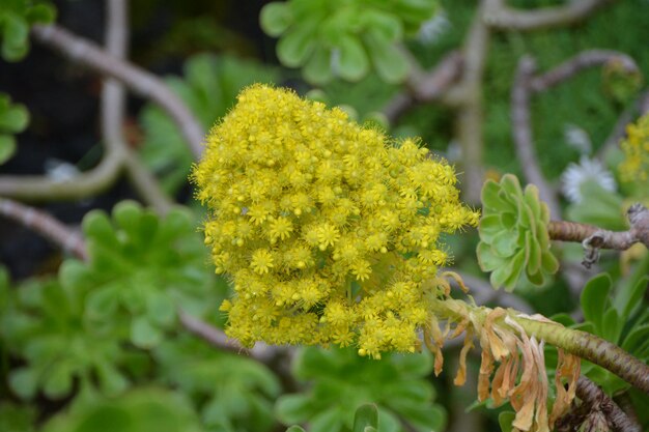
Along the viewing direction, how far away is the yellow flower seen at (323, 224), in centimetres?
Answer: I'd estimate 56.6 cm.
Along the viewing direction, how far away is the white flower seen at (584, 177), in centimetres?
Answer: I'd estimate 93.2 cm.
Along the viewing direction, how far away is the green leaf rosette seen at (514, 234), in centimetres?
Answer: I'd estimate 62.8 cm.
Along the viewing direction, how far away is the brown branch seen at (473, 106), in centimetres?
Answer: I'd estimate 99.6 cm.
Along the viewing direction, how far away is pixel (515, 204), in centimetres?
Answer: I'd estimate 63.2 cm.
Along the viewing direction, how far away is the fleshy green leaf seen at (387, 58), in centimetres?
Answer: I'd estimate 84.2 cm.
